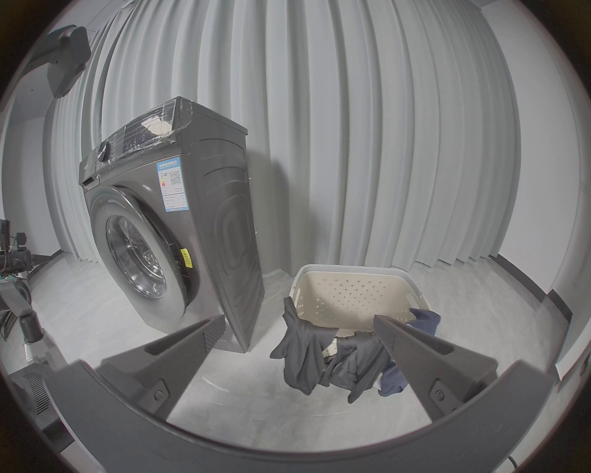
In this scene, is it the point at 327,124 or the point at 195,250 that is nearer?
the point at 195,250

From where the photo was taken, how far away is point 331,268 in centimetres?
53.3

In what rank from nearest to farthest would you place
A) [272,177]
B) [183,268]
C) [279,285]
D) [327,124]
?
[183,268]
[327,124]
[272,177]
[279,285]

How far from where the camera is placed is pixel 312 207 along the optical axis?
2.972 feet

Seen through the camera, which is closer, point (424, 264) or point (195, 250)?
point (195, 250)

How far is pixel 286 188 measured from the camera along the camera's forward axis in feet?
2.587

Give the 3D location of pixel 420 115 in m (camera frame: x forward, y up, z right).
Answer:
(0.614, 0.669, 0.691)

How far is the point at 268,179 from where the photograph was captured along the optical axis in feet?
2.714

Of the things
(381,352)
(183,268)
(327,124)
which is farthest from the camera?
(327,124)

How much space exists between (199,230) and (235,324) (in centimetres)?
34.2

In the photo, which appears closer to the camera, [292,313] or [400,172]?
[292,313]

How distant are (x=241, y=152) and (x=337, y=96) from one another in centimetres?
51.3

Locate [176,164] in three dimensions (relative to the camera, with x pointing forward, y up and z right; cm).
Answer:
(25.4, 14.0, -23.3)

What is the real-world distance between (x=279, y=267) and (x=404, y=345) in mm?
1040

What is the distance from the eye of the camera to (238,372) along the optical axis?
1.556 feet

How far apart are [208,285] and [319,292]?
0.380 m

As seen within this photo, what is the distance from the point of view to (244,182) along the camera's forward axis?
1.906 feet

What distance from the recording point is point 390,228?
2.837ft

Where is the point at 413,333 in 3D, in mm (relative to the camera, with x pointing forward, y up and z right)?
(68, -54, 65)

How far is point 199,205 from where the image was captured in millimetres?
318

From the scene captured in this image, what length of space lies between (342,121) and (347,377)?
943mm

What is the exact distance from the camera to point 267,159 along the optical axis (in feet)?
2.585

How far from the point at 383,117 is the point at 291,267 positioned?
100.9 centimetres
